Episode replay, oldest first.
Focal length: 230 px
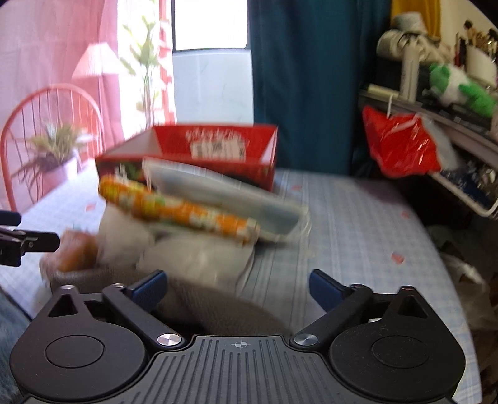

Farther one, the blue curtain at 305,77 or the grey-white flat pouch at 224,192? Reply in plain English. Checking the blue curtain at 305,77 against the grey-white flat pouch at 224,192, the farther from the camera turns out to be the blue curtain.
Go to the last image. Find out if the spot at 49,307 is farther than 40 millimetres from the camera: yes
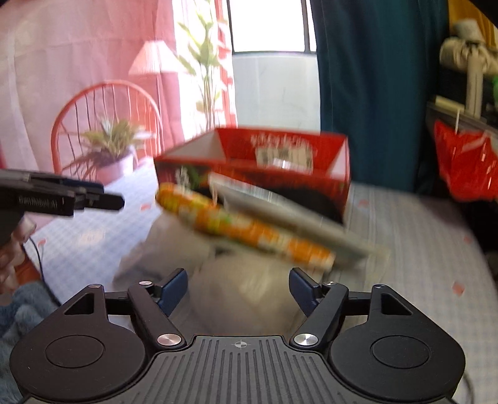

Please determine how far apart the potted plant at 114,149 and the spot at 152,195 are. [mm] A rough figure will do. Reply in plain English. The potted plant at 114,149 and the spot at 152,195 sit about 250 millimetres from each other.
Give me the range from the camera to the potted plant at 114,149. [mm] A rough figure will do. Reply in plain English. Along the camera's viewing axis, the potted plant at 114,149 is 620 millimetres out.
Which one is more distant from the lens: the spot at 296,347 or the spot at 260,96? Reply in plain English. Ranking the spot at 296,347 and the spot at 260,96 by depth, the farther comes out as the spot at 260,96.
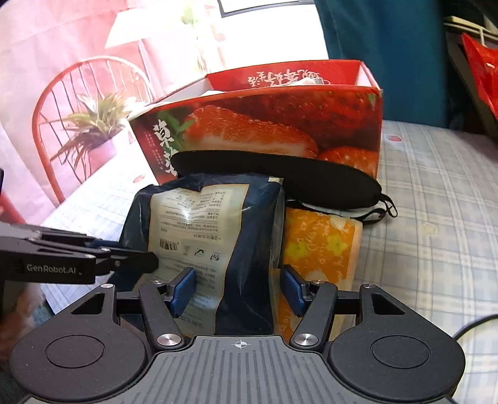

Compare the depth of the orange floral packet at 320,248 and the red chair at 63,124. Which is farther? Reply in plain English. Between the orange floral packet at 320,248 and the red chair at 63,124, the object deeper in the scene is the red chair.
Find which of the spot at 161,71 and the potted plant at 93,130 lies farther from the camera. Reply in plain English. Of the spot at 161,71 and the potted plant at 93,130, the more distant from the viewpoint is the spot at 161,71.
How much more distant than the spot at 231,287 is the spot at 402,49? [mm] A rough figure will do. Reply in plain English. Relative to the camera, the spot at 402,49 is deeper than the spot at 231,287 by 142 millimetres.
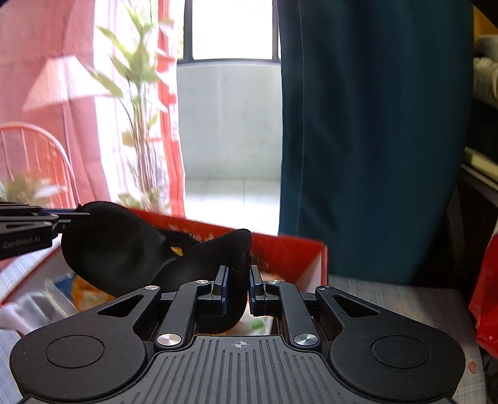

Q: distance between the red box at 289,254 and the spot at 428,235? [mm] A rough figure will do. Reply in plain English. The actual distance between the red box at 289,254 and the spot at 428,235 is close to 241 millimetres.
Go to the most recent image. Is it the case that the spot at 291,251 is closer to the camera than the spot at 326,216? yes
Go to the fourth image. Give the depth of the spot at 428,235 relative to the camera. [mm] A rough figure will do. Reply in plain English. In camera coordinates, the spot at 428,235 has a depth of 273 millimetres.
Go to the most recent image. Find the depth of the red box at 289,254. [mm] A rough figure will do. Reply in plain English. The distance from the camera to the red box at 289,254 comes out to 257 millimetres.
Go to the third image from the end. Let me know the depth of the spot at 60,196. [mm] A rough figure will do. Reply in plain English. The spot at 60,196 lies at roughly 141 millimetres from the camera.
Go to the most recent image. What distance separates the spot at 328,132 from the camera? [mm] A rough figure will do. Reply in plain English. The camera is separated from the spot at 328,132 by 289 millimetres.
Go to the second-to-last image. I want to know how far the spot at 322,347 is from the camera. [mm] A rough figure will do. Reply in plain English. The spot at 322,347 is at a depth of 54 millimetres.
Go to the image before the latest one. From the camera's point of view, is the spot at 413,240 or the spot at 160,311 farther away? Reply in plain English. Out of the spot at 160,311 and the spot at 413,240, the one further from the camera is the spot at 413,240.
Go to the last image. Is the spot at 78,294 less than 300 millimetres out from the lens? yes
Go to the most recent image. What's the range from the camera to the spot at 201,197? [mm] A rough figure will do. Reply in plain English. The distance between the lens and the spot at 201,197 is 1778 millimetres.
